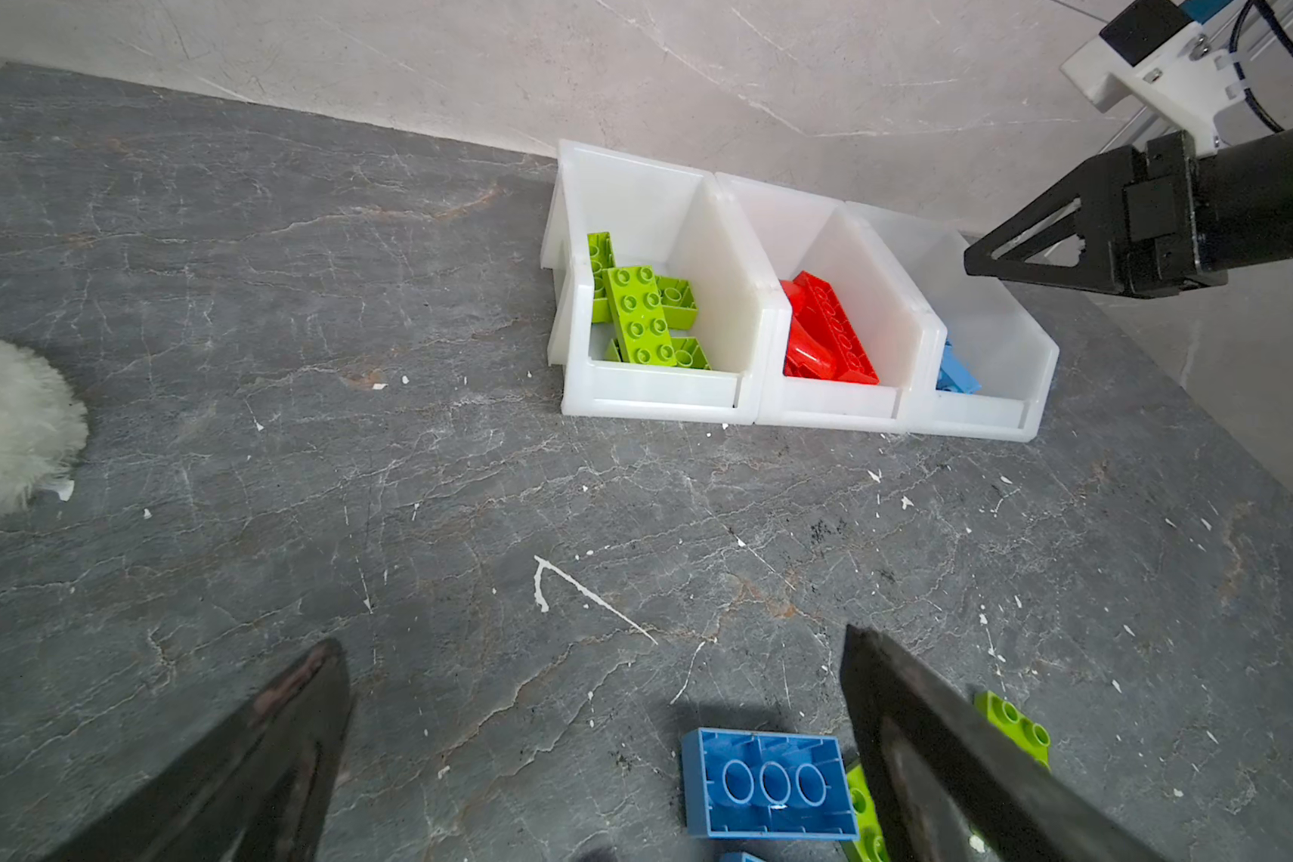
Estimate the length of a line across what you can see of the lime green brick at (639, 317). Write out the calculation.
Real size ≈ 5.9 cm
Opposite edges: (626, 267), (651, 364)
Size in pixels = √((651 - 626)² + (364 - 267)²) = 100 px
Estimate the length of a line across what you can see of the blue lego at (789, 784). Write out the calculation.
Real size ≈ 6.8 cm
Opposite edges: (684, 782), (846, 786)
Size in pixels = √((846 - 684)² + (786 - 782)²) = 162 px
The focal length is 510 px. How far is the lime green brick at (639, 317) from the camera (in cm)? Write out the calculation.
Depth = focal length × real size / size in pixels = 510 × 5.9 / 100 = 30.1 cm
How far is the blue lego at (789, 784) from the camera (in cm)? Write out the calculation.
Depth = focal length × real size / size in pixels = 510 × 6.8 / 162 = 21.4 cm
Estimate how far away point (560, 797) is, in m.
0.20
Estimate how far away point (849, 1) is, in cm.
47.2
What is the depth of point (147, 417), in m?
0.24
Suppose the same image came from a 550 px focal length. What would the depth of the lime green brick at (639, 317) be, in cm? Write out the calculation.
Depth = focal length × real size / size in pixels = 550 × 5.9 / 100 = 32.5 cm
